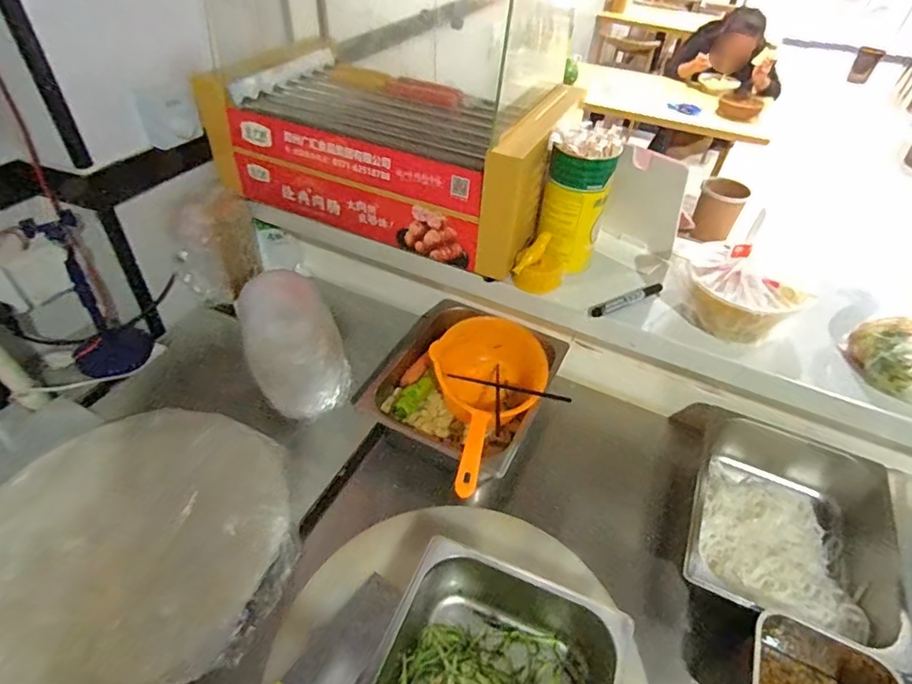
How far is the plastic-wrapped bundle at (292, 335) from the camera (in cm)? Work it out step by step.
Edge pixels: (260, 272), (320, 415)
Physical span across the line of sight ≈ 25.0 cm
Span in the image = √((320 - 260)² + (415 - 272)²) = 155 px
Focal length ≈ 520 px
Distance = focal length · physical span / span in the image = 520 · 25.0 / 155 = 83.9 cm
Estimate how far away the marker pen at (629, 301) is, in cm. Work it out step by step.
Edge pixels: (588, 314), (662, 285)
Physical span across the line of sight ≈ 12.3 cm
Span in the image = √((662 - 588)² + (314 - 285)²) = 79 px
Distance = focal length · physical span / span in the image = 520 · 12.3 / 79 = 81.0 cm
